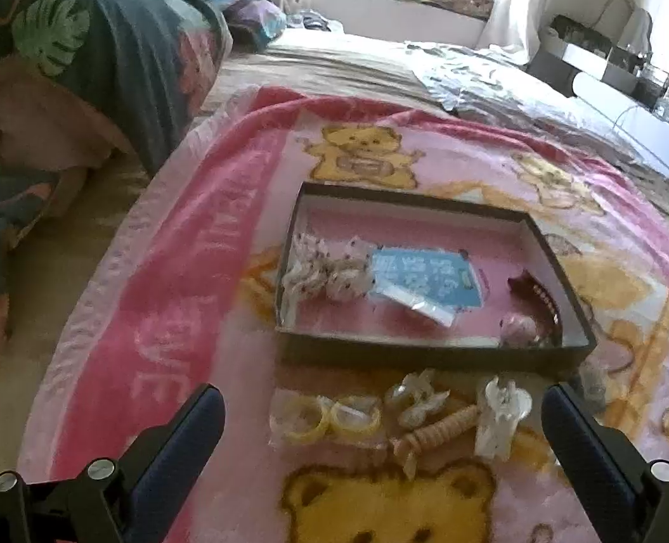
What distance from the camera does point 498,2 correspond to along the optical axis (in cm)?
221.3

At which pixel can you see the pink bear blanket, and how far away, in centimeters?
[382,512], 22.3 centimeters

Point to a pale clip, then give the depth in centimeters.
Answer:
[418, 395], 27.6 centimeters

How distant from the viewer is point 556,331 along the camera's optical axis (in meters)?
0.344

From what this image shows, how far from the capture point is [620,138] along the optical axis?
1.058 m

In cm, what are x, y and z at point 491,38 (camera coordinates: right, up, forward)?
(112.6, 177.3, 239.1)

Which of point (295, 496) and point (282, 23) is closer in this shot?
point (295, 496)

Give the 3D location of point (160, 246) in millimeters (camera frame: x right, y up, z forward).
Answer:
(-192, 29, 401)

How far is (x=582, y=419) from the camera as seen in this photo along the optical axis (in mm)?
81

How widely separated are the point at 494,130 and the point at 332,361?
0.682m

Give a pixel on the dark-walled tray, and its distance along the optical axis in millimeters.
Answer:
[432,356], 304 millimeters

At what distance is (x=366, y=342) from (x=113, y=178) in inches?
18.21

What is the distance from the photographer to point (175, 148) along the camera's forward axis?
483mm

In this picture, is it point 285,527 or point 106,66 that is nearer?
point 285,527

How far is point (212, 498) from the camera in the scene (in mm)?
221

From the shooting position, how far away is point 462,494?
23.5 cm

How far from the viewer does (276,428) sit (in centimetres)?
26.8

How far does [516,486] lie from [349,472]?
0.126 m

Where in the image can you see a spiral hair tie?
[435, 436]

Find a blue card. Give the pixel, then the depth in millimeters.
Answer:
(424, 277), 405 millimeters

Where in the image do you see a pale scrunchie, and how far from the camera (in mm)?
[321,270], 361 mm

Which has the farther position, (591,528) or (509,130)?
(509,130)

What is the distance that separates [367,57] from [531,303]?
3.724 feet
